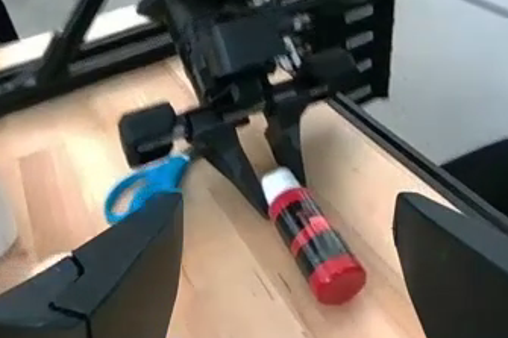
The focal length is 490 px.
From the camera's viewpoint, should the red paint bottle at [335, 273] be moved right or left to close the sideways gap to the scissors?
Left
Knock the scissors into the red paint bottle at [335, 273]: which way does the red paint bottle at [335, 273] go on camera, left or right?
Right
